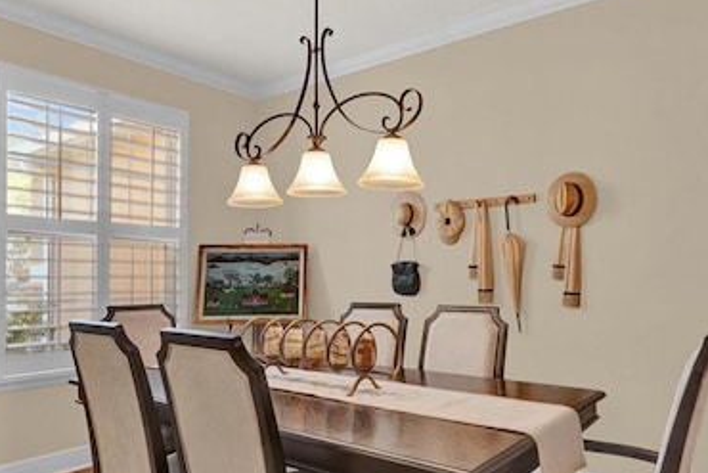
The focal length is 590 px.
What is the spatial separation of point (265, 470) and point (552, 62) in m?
2.73

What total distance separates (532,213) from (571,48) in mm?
906

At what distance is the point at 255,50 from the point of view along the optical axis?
407 centimetres

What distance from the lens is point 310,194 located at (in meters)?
2.24

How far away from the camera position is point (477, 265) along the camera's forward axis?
3.44 metres

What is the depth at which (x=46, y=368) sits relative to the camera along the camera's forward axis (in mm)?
3481

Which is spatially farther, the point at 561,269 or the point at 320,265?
the point at 320,265

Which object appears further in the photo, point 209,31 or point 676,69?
point 209,31

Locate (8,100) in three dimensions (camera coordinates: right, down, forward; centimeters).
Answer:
(-194, -76, 343)

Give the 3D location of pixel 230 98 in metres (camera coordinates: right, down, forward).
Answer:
(-0.95, -1.07, 4.67)

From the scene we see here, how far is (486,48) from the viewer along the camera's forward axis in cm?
353

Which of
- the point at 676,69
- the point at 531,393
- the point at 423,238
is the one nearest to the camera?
the point at 531,393

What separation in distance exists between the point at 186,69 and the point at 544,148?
2.60 m

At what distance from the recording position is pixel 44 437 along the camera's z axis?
3.48 metres

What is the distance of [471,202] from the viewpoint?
3.49 meters

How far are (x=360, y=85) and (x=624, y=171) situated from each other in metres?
1.94

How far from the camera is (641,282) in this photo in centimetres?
288

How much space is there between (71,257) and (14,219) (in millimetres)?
385

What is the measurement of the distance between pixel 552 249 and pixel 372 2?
67.2 inches

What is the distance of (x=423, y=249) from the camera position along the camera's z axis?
3.74 meters

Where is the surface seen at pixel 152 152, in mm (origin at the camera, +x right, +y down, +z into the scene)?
(-1383, -573, 4135)

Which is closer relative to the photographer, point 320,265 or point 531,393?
point 531,393

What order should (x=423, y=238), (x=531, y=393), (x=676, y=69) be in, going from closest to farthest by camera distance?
1. (x=531, y=393)
2. (x=676, y=69)
3. (x=423, y=238)
